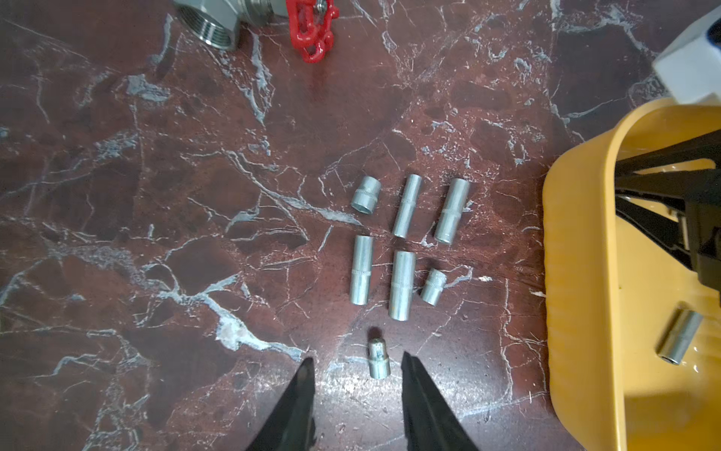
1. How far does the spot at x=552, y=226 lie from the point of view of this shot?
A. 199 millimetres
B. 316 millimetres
A
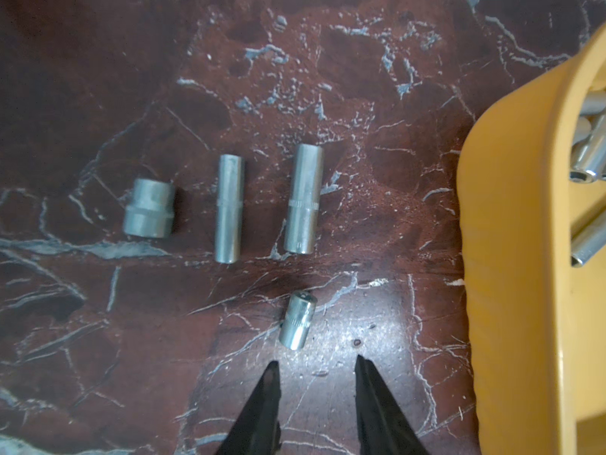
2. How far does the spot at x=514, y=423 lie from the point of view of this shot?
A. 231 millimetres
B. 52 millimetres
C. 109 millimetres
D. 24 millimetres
C
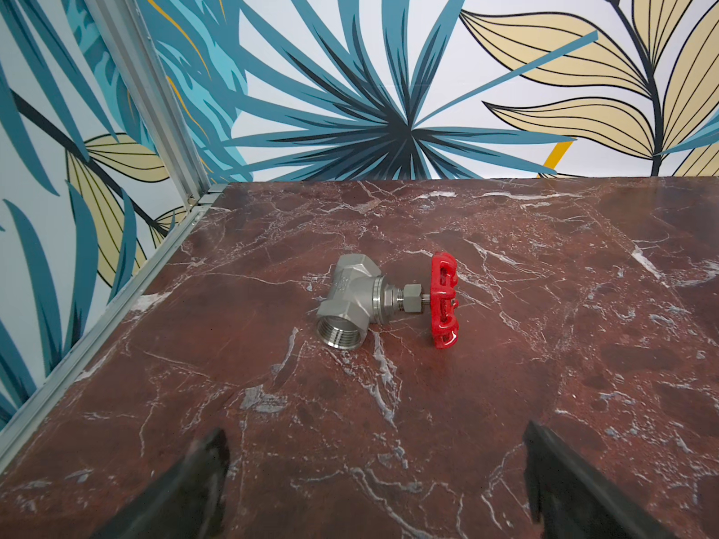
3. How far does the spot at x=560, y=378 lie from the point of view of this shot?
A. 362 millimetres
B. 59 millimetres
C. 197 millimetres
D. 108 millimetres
C
